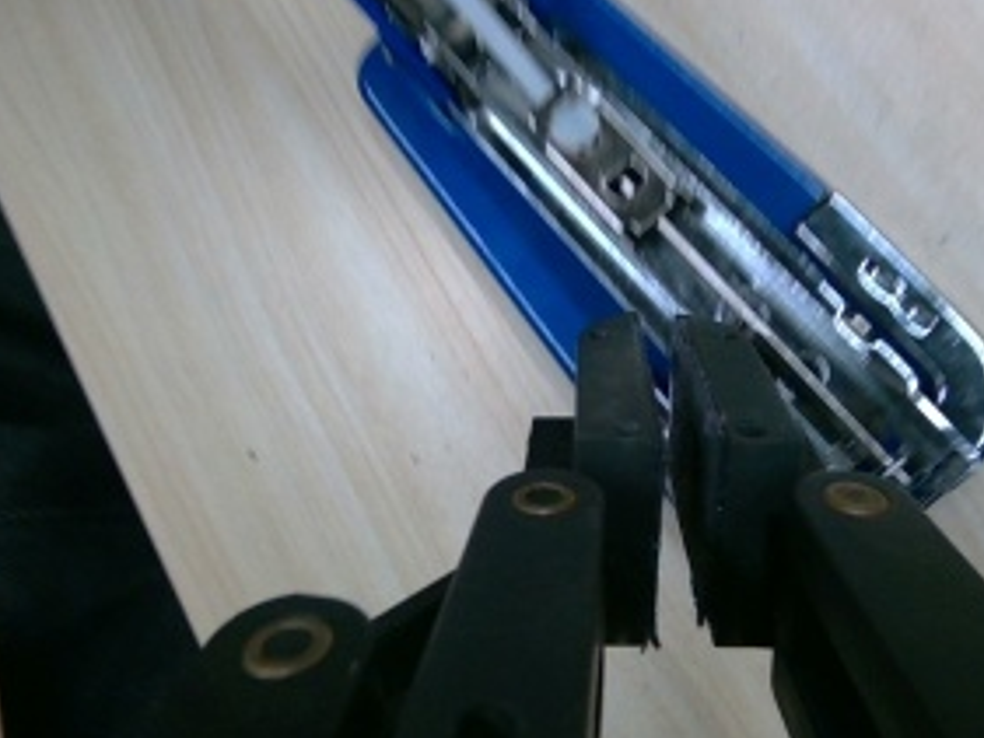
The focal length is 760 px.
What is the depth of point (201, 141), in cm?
16.8
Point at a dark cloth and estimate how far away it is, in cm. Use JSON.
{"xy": [82, 624], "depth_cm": 18.6}
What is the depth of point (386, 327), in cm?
15.4
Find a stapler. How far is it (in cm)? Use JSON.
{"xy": [632, 204], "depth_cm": 11.8}
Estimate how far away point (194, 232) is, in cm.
16.5
